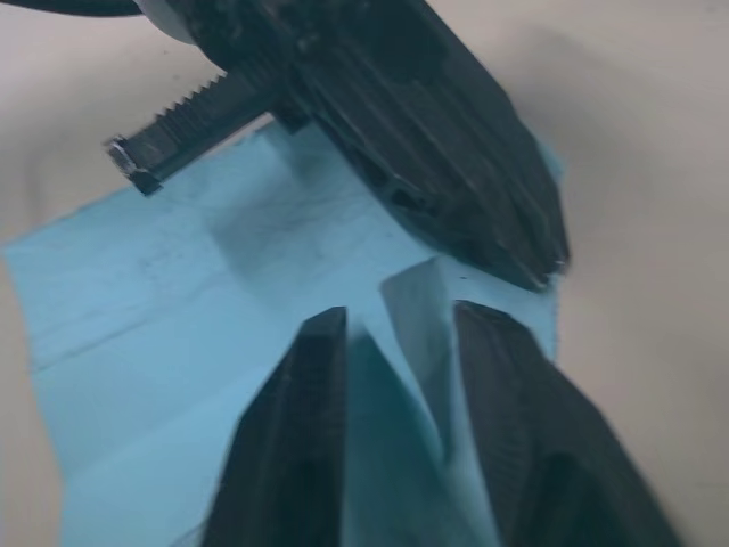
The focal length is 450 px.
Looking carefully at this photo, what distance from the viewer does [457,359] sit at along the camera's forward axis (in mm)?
98

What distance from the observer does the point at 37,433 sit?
111 mm

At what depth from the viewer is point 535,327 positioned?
10.2 centimetres

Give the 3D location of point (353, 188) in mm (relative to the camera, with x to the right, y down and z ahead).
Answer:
(-3, -23, 128)

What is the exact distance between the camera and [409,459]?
0.294 ft

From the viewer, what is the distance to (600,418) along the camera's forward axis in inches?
2.56

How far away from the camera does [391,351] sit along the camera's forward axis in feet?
0.34

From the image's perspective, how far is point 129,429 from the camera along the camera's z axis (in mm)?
109

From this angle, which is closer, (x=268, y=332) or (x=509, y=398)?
(x=509, y=398)

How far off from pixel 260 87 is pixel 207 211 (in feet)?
0.15

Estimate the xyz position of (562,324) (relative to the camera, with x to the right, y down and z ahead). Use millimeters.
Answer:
(45, 12, 102)

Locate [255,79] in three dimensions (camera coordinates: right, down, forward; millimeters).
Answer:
(-25, -44, 102)

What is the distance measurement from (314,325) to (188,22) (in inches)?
3.06

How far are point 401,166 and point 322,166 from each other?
4.9 centimetres

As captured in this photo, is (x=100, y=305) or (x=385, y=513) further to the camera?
(x=100, y=305)

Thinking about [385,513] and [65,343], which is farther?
[65,343]

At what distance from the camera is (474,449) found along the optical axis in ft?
0.29

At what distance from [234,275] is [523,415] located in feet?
0.28

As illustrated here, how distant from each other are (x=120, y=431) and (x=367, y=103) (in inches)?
3.83

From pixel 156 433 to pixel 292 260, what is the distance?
0.05 m

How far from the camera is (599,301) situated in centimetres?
10.3
